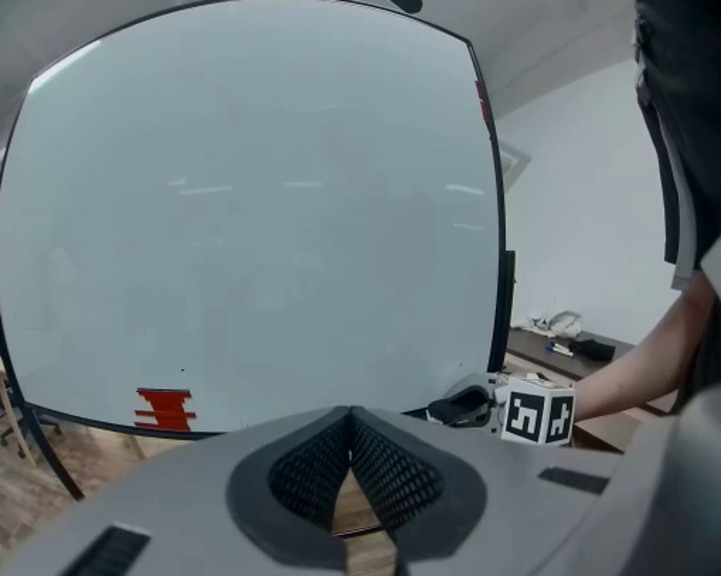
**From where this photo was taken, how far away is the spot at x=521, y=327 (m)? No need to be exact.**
In camera coordinates, the spot at x=521, y=327 has a depth of 1.25 m.

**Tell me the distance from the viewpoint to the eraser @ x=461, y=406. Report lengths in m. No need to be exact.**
The image puts the eraser @ x=461, y=406 at a depth of 0.32 m.

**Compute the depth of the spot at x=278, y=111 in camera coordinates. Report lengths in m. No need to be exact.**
Relative to the camera, the spot at x=278, y=111 sits at a depth of 0.27 m.

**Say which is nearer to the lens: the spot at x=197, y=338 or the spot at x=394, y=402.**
Out of the spot at x=197, y=338 and the spot at x=394, y=402, closest to the camera is the spot at x=197, y=338.

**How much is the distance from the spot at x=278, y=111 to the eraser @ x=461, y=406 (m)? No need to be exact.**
The Euclidean distance from the spot at x=278, y=111 to the eraser @ x=461, y=406 measures 0.57 m.

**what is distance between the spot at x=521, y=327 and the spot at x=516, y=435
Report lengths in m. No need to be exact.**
The segment joining the spot at x=521, y=327 and the spot at x=516, y=435 has a length of 1.38 m.

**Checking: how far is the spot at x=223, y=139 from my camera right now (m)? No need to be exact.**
The camera sees the spot at x=223, y=139 at a depth of 0.25 m.

